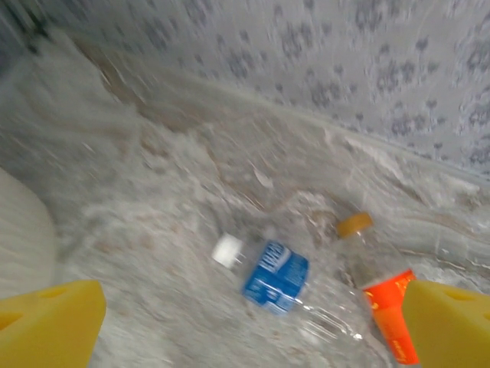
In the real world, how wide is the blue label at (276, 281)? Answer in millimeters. I'd put it at 45 mm.
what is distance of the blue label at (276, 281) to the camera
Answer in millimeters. Its depth is about 275 mm.
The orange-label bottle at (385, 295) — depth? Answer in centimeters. The orange-label bottle at (385, 295) sits about 29.6 cm away.
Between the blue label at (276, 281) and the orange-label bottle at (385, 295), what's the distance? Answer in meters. That's roughly 0.114 m.
